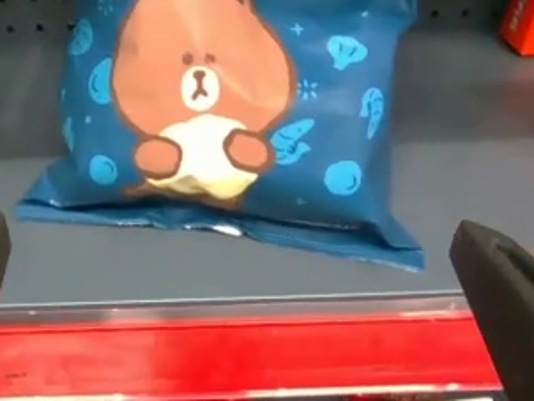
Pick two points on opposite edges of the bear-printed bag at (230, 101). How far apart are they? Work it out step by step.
Real size ≈ 14.2 cm
Edge pixels: (62, 101), (389, 101)
Apparent size = 389 - 62 = 327 px
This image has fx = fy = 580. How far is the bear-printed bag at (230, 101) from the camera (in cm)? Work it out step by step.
Distance = focal length × real size / apparent size = 580 × 14.2 / 327 = 25.2 cm
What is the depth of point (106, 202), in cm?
27.1
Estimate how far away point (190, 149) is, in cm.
24.0
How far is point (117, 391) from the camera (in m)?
0.257
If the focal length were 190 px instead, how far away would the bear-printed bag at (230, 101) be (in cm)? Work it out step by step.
Distance = focal length × real size / apparent size = 190 × 14.2 / 327 = 8.3 cm
